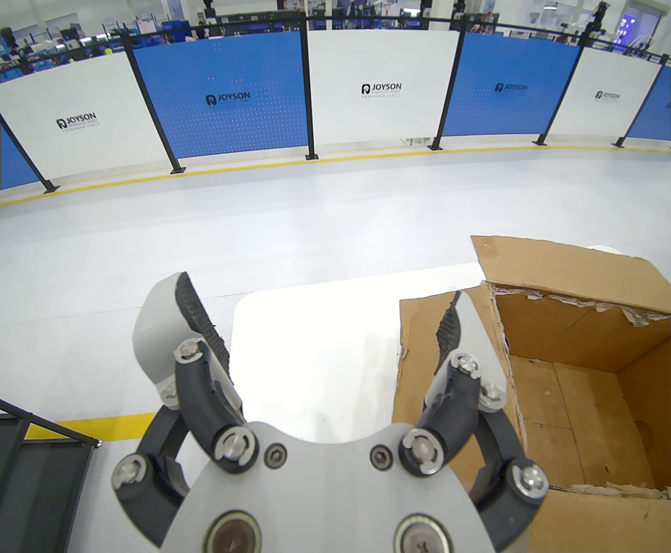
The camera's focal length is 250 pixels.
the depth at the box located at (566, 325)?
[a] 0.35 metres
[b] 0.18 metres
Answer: a
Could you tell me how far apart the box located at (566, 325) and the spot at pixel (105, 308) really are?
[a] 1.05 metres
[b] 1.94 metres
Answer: b
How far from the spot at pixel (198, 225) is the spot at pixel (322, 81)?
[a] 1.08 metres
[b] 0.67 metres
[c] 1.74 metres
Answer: c
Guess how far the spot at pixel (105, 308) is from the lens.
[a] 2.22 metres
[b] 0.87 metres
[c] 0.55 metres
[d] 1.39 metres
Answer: d
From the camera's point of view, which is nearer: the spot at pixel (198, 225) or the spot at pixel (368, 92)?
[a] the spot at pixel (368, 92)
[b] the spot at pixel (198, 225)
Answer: b
